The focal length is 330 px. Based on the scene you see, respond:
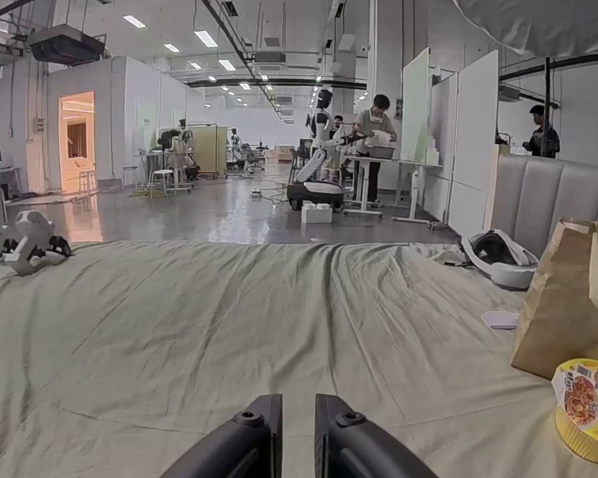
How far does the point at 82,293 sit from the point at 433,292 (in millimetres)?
802

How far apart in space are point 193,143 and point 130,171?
4.907ft

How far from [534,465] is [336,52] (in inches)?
306.34

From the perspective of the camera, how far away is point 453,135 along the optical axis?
3210 millimetres

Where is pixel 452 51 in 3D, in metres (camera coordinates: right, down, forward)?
(3.171, -3.958, 5.704)

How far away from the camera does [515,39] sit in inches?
35.50

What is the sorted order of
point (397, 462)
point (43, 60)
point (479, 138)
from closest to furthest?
point (397, 462)
point (479, 138)
point (43, 60)

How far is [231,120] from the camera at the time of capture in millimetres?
6974

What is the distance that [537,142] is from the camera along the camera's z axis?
3.16 meters

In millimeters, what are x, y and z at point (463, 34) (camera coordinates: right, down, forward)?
(3446, -4393, 5566)

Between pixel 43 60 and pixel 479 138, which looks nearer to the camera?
pixel 479 138

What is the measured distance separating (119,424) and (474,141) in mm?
3167

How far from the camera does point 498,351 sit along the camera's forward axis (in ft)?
1.56

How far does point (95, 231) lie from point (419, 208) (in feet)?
13.65

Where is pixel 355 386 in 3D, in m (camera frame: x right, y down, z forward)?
(0.077, 0.199, 0.412)

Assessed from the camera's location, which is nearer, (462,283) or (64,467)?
(64,467)

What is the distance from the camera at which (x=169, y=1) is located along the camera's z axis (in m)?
5.36

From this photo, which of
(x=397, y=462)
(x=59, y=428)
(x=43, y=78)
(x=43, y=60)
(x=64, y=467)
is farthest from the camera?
(x=43, y=78)

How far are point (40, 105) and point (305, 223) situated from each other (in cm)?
668.9

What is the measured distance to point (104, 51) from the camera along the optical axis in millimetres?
5660

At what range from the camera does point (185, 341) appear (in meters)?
0.50

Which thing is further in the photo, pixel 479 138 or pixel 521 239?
pixel 479 138

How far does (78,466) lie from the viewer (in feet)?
0.78
